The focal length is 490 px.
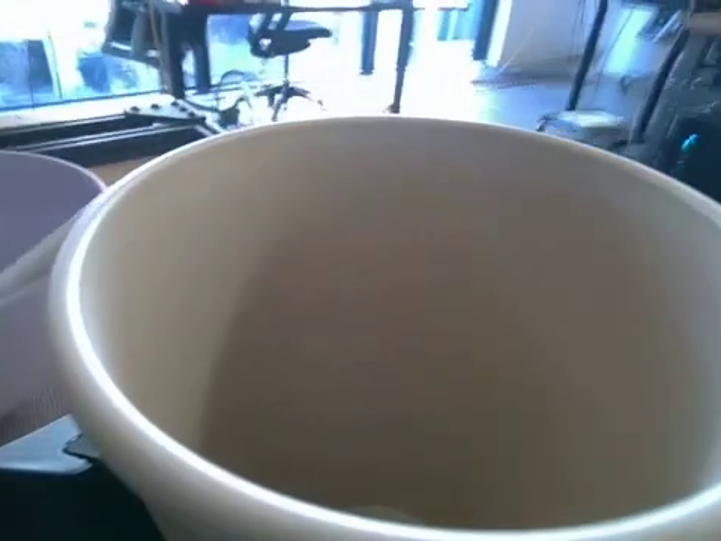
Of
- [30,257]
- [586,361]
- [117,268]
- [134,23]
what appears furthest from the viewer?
[134,23]

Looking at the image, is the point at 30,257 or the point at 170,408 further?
the point at 30,257

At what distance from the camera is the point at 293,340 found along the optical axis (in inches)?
4.38

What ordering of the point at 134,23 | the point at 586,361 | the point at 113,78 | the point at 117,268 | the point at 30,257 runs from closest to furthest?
the point at 117,268, the point at 586,361, the point at 30,257, the point at 134,23, the point at 113,78

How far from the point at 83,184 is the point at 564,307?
187mm

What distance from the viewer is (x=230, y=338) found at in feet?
0.328

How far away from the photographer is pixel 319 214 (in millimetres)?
101

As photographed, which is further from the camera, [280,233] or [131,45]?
[131,45]

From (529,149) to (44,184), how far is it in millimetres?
199

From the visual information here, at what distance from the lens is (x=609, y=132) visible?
2.709 m

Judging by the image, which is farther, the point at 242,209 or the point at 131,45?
the point at 131,45

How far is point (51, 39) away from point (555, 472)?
10.214ft

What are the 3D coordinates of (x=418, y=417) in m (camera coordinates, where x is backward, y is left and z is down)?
(-0.120, -0.014, 0.036)

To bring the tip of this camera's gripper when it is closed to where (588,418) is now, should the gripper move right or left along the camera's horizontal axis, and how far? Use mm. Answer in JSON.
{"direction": "right", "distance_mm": 33}

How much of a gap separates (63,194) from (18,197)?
25 mm

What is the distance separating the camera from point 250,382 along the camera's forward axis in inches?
4.32

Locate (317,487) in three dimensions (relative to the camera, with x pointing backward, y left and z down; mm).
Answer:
(-131, 12, 59)

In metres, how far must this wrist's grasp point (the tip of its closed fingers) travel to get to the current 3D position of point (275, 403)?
0.030

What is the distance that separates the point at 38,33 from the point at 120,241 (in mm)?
3079

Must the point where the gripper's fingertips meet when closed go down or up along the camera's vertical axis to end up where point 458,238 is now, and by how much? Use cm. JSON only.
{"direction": "up", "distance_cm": 2.6}

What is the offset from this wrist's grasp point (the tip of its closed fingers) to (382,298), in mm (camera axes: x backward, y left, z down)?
(-2, 1, -12)

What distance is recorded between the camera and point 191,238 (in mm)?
82

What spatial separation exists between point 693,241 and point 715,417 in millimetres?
26

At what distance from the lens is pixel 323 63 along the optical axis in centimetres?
324.2

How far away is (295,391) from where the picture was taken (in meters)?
0.117

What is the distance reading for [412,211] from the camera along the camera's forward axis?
104 mm

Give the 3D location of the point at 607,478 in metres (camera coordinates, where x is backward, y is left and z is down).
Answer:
(-0.080, -0.040, 0.034)
